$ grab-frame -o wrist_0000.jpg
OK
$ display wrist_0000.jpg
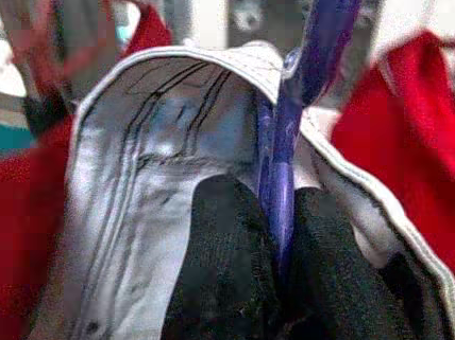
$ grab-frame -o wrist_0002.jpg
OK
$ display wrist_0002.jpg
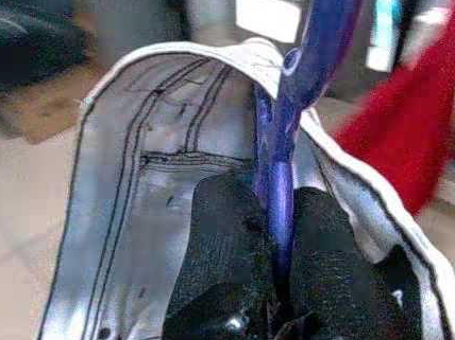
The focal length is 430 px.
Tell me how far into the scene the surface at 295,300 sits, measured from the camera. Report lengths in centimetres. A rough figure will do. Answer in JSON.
{"value_cm": 6}
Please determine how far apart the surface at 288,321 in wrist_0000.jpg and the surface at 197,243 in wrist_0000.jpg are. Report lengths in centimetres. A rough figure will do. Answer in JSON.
{"value_cm": 2}
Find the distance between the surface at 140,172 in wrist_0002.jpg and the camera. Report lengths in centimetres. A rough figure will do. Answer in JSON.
{"value_cm": 15}
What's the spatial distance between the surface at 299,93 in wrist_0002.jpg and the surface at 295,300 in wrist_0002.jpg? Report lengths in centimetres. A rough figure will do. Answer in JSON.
{"value_cm": 3}
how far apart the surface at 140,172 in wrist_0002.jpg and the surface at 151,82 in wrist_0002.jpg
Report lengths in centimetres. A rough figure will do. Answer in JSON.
{"value_cm": 4}
